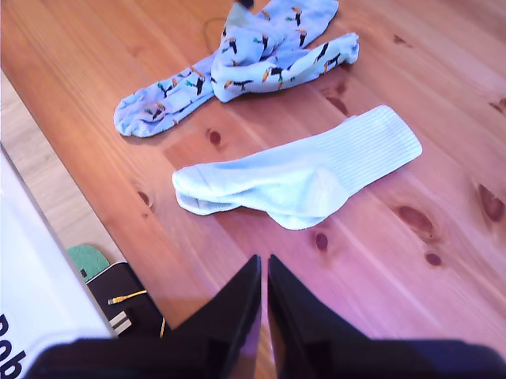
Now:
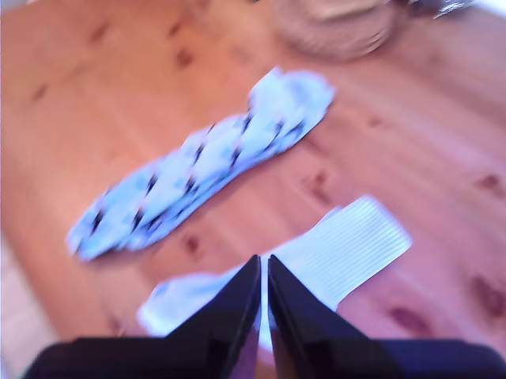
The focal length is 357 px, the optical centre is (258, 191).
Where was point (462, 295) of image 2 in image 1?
[466, 200]
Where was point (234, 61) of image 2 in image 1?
out of view
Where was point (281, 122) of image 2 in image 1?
[306, 32]
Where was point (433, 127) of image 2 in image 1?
[457, 49]
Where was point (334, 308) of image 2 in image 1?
[345, 200]
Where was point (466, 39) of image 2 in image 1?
out of view
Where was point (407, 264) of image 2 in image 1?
[417, 170]
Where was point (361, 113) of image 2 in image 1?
[387, 30]
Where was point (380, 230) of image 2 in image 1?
[396, 135]
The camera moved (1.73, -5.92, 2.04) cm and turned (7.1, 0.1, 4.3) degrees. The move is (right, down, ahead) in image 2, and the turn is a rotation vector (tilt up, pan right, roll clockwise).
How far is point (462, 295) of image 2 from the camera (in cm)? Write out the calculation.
Match in image 1: (466, 200)
Lens distortion: small
With the camera's turn undone = (466, 200) rotated by (-7.1, -0.1, -4.3) degrees = (469, 229)
Shift in y = 229 - 295 = -66 px
Pixels from centre = 229 - 191 = 38 px
Depth = (focal length * move down - pixels from centre * move ahead) / shift = (357 * (-5.92) - 38 * 2.04) / (-66) = (-2113.44 - 77.52) / (-66) = -2190.96 / (-66) = 33.2 cm
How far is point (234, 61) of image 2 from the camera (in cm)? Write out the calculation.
Match in image 1: out of view, so can't triangulate
Estimated depth ~ 52.6 cm
